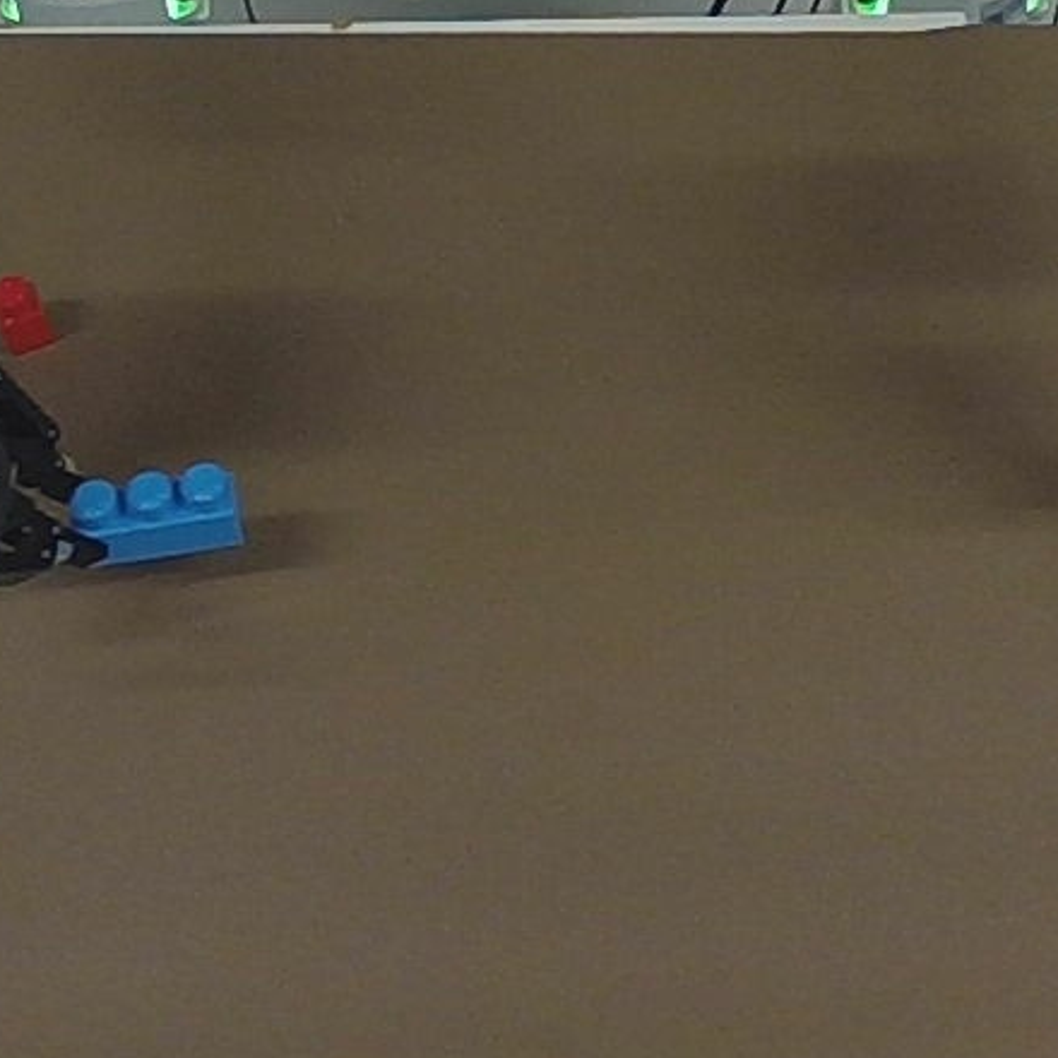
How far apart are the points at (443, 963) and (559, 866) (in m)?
0.083
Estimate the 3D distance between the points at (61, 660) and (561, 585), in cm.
31.5
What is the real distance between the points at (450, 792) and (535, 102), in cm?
56.5
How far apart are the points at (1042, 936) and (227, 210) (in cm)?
73.9
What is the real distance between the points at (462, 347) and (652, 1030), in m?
0.462
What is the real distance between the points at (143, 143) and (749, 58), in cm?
50.0
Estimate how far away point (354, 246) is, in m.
1.109
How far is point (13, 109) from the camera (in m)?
1.180
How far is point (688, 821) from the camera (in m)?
0.867
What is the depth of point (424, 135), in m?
1.174
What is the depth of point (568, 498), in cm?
98.9
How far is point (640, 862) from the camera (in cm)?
85.4
